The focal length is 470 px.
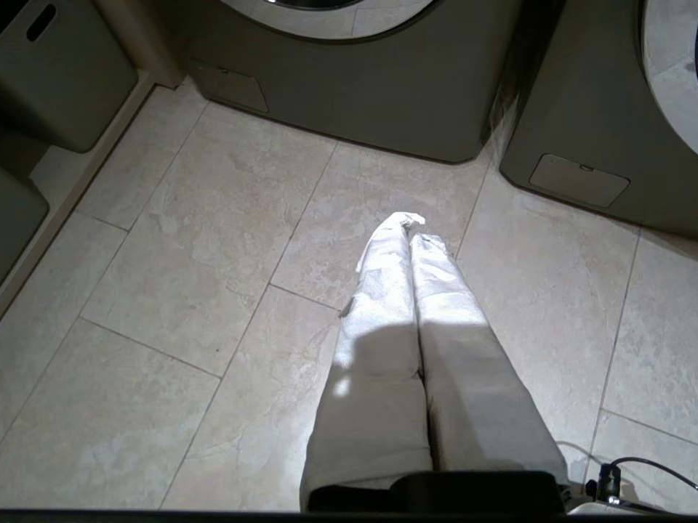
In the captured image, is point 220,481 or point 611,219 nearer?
point 220,481

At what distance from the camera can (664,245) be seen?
0.95 metres

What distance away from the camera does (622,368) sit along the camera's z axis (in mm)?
875

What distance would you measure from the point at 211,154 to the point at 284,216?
0.805 ft

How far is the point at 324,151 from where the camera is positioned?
1.10 metres

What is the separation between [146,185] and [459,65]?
0.74 meters

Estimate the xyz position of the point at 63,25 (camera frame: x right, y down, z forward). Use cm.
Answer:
(-53.8, -44.5, 91.1)

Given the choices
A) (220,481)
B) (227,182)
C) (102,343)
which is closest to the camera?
(220,481)

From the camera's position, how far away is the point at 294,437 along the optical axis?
88.0cm

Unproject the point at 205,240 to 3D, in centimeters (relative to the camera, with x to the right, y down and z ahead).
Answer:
(-31.4, -4.5, 104.7)

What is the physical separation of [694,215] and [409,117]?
570 millimetres

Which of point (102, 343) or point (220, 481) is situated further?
point (102, 343)

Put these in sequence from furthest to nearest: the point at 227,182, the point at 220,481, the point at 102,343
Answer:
the point at 227,182 → the point at 102,343 → the point at 220,481

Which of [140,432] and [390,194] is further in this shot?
[390,194]

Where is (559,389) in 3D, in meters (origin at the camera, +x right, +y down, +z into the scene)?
(0.393, 0.240, 0.872)

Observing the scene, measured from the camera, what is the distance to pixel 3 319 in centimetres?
102.3

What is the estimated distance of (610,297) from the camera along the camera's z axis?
0.93 m

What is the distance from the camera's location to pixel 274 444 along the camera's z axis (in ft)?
2.88

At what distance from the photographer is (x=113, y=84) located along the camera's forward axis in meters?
1.08

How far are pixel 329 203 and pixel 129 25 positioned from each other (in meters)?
0.55

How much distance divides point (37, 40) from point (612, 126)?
3.326ft

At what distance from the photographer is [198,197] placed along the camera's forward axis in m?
1.09

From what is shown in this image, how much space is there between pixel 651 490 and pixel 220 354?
82.3 centimetres
